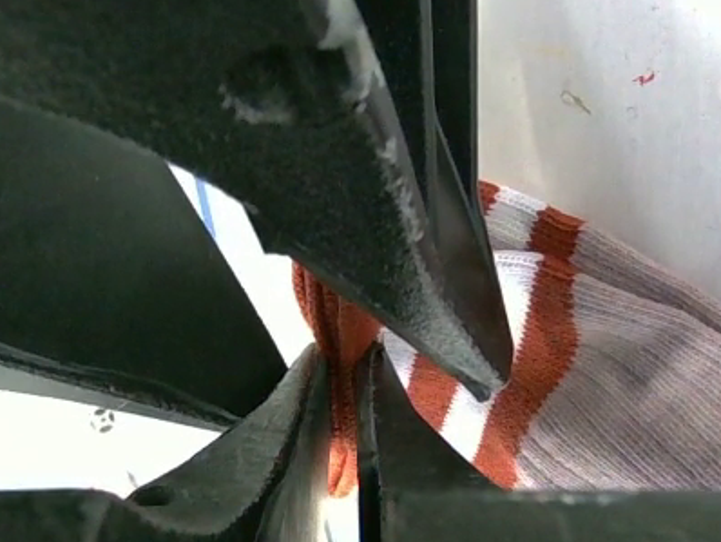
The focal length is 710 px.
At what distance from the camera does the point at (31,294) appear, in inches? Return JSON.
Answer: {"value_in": 3.4}
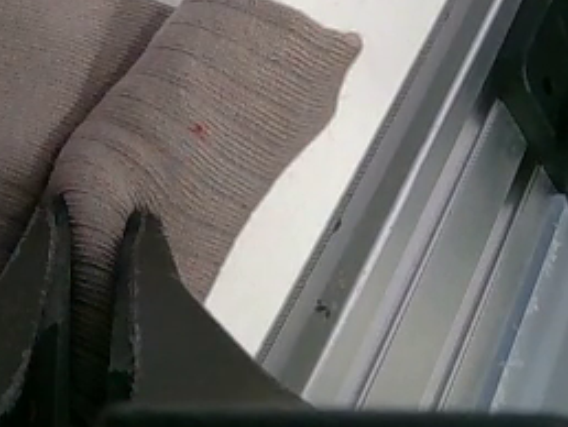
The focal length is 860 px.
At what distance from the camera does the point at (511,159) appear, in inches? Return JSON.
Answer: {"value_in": 11.2}
